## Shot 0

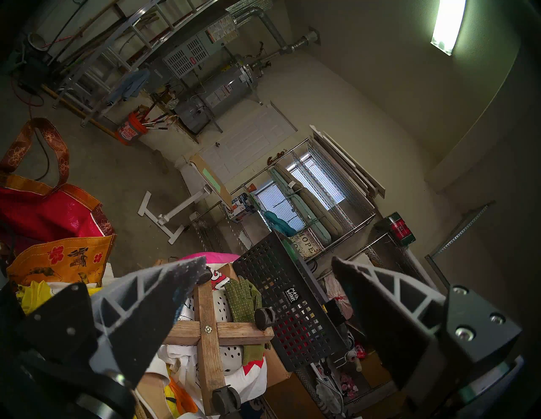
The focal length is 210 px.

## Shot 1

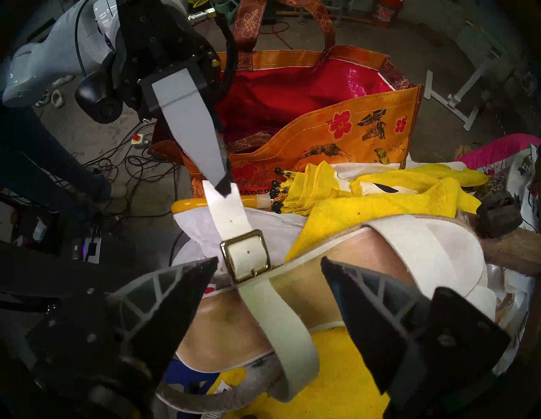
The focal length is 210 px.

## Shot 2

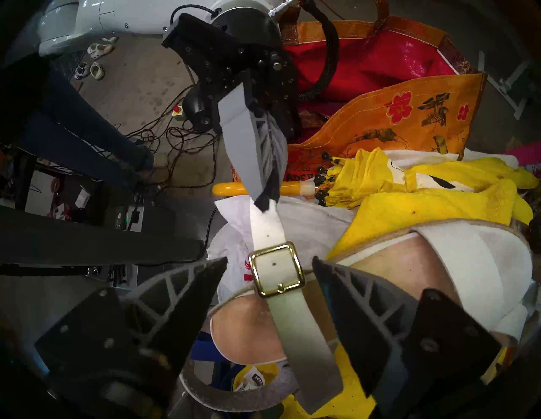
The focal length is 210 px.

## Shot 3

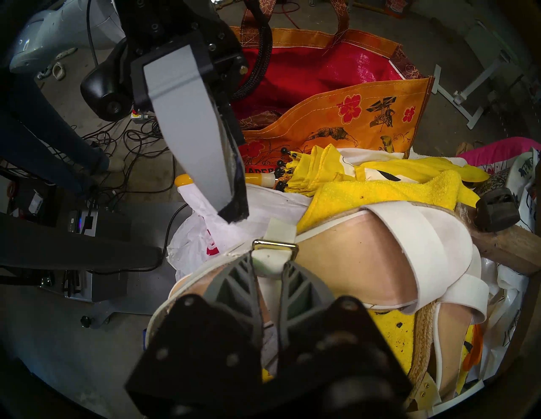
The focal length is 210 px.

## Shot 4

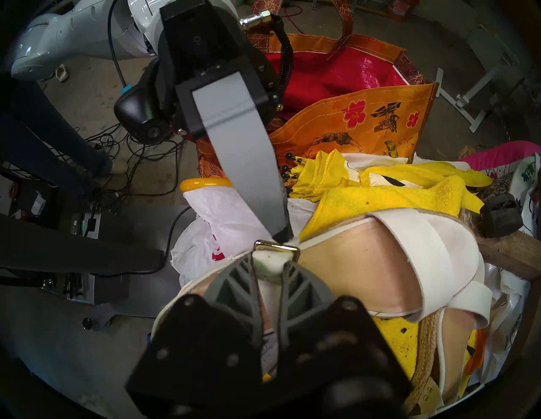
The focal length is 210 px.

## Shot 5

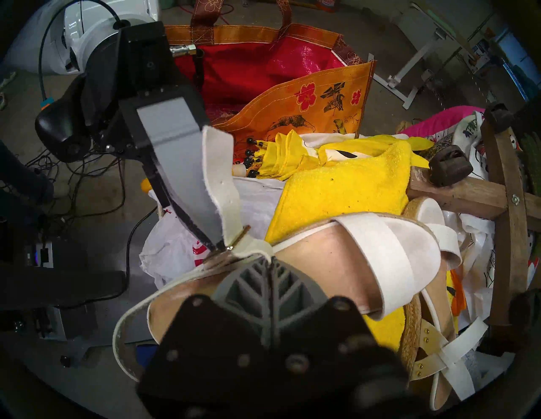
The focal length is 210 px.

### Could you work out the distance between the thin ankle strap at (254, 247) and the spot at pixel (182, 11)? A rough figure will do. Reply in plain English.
Estimated: 250 centimetres.

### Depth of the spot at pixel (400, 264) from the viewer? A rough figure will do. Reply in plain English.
Roughly 15 centimetres from the viewpoint.

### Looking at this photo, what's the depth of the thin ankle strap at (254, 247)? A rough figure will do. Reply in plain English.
Estimated at 13 centimetres.

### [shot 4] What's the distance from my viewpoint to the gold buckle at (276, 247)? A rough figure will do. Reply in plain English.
About 12 centimetres.

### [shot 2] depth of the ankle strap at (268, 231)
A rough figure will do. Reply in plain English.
I'd say 13 centimetres.

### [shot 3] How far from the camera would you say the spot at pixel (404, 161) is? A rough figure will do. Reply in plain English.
Estimated at 31 centimetres.

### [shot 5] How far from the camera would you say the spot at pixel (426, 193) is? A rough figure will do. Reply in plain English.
Close to 24 centimetres.

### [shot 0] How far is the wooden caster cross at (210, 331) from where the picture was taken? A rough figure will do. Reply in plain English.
41 centimetres.

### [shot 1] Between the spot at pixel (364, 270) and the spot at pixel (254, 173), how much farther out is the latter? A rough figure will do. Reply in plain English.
About 17 centimetres.

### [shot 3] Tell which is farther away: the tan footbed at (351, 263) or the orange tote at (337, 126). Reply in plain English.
The orange tote is further.

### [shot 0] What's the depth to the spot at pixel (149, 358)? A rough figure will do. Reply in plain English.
The camera is 6 centimetres from the spot at pixel (149, 358).

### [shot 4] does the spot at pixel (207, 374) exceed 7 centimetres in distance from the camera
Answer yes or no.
No

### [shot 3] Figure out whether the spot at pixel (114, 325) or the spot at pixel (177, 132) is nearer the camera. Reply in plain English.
The closer one is the spot at pixel (177, 132).

